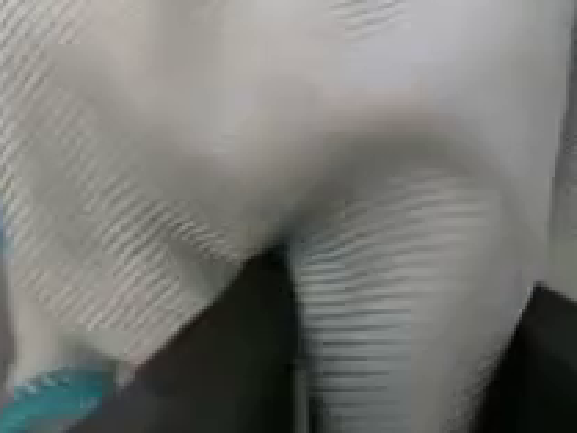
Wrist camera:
- Measure the straight-line distance from the spot at pixel (487, 296) to the spot at pixel (136, 45).
A. 68 mm
B. 26 mm
C. 42 mm
D. 16 mm
- C
- how far the spot at pixel (45, 257) from the spot at pixel (440, 188)
A. 9 mm
B. 45 mm
C. 26 mm
D. 16 mm
- B
- Give me the range from the camera to the spot at pixel (324, 89).
A. 42 mm
B. 85 mm
- B
- Looking at this photo, what's the depth of the spot at pixel (213, 53)?
A. 28 mm
B. 50 mm
C. 90 mm
- C
- Depth reading at the spot at pixel (440, 188)?
A. 84 mm
B. 171 mm
C. 348 mm
D. 709 mm
- A
